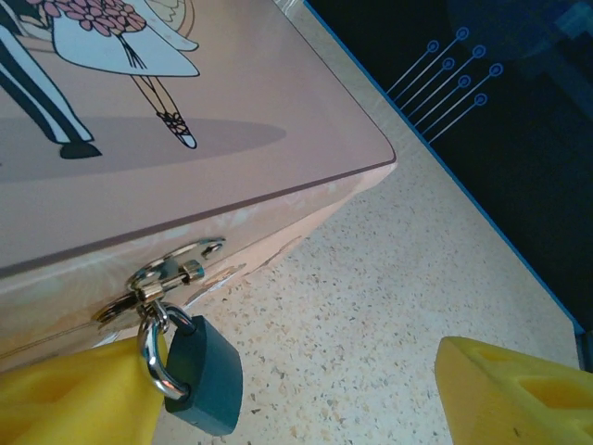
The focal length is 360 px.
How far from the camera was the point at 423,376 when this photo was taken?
0.220m

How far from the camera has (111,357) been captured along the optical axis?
0.076m

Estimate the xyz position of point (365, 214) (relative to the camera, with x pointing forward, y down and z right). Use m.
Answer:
(0.295, -0.006, 0.056)

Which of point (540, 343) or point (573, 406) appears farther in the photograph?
point (540, 343)

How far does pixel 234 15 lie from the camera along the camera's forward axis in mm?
135

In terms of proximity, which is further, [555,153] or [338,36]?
[338,36]

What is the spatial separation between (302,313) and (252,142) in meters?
0.118

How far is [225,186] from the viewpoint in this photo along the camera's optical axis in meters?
0.079

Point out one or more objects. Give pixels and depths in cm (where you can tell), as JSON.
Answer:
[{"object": "metal hasp", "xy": [167, 279]}, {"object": "pink box", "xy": [185, 139], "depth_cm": 7.9}, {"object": "padlock", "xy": [201, 376]}]

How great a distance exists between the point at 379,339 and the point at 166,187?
18.1 cm

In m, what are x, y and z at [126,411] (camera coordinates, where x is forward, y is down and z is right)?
(0.073, 0.039, -0.035)

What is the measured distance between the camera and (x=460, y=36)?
1.736ft

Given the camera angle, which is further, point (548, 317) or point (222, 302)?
point (548, 317)

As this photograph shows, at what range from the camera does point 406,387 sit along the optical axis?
205mm

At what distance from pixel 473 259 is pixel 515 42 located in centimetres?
32.8

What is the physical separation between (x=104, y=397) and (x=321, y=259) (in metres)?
0.168

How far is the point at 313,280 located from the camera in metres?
0.210

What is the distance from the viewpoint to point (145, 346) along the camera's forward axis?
0.074 m
